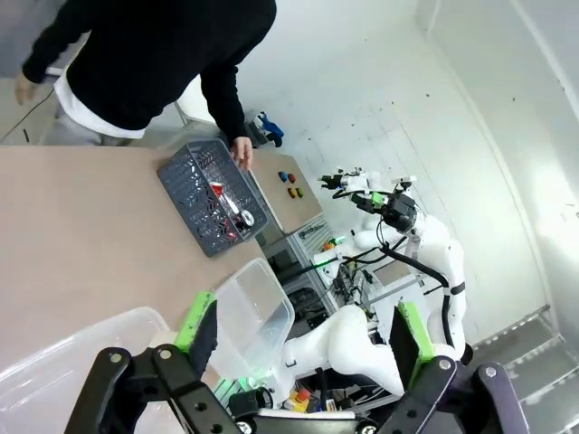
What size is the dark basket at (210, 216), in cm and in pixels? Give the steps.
Physical size ≈ 27.5 cm
Edge pixels: (183, 146), (239, 241)
Size in pixels = √((239 - 183)² + (241 - 146)²) = 110 px
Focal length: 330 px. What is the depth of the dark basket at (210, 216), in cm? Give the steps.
Distance from the camera = focal length · physical size / size in pixels = 330 · 27.5 / 110 = 82.5 cm
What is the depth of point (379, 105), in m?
2.90
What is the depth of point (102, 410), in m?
0.07
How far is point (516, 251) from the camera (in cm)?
282.1
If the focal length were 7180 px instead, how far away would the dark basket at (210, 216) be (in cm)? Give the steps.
Distance from the camera = focal length · physical size / size in pixels = 7180 · 27.5 / 110 = 1795.0 cm
